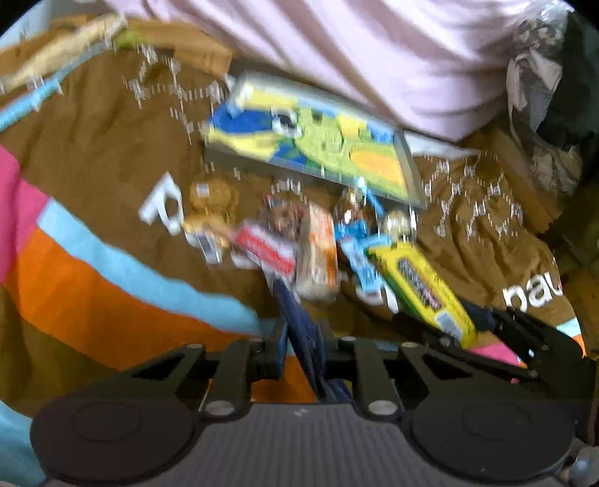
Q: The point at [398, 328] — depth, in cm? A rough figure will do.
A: about 18 cm
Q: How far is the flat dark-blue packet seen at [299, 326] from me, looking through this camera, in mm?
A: about 141 mm
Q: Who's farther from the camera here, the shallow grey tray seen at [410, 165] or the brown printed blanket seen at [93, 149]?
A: the shallow grey tray
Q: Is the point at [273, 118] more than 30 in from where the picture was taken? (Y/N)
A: N
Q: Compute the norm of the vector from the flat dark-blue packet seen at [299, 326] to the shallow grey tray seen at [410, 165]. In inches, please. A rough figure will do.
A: about 18 in
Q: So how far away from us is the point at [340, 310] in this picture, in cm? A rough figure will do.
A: about 27 cm
